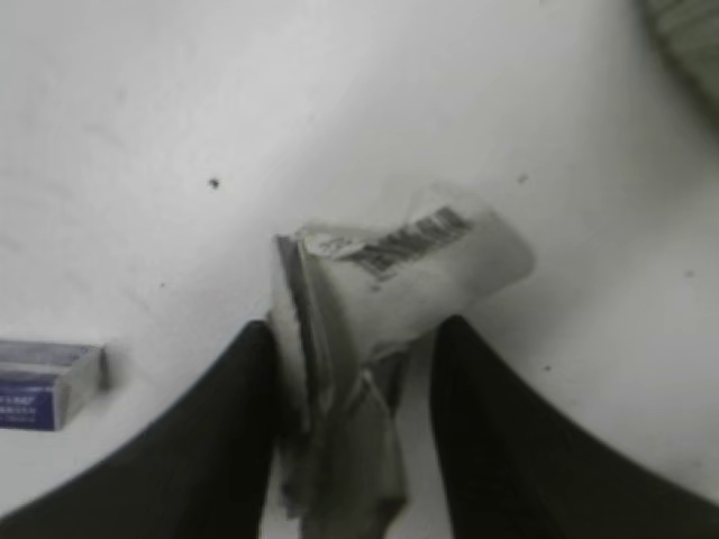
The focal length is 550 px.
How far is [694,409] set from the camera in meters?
0.120

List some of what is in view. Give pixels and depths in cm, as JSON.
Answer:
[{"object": "waste paper", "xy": [388, 316], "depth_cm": 10.3}, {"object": "eraser", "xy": [45, 383], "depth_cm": 10.6}]

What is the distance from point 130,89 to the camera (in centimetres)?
10.7

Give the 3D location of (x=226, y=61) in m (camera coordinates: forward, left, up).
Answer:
(0.106, 0.026, 0.036)

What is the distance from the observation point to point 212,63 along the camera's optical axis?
10.6 centimetres

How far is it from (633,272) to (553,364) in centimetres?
2.5

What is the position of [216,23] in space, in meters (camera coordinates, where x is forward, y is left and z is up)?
(0.105, 0.028, 0.043)

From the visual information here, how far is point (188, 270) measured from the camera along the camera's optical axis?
0.114 m

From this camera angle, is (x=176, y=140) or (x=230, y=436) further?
(x=176, y=140)

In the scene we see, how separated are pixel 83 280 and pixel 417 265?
0.069m

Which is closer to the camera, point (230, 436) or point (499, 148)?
point (230, 436)

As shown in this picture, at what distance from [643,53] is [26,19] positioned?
0.117 meters

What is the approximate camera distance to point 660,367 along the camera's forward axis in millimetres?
119

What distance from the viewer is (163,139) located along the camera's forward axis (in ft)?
0.357

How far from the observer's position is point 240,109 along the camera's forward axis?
0.354 feet

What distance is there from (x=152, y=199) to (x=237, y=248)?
0.76 inches

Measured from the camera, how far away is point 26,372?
0.354 feet

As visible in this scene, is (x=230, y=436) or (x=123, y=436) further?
(x=123, y=436)
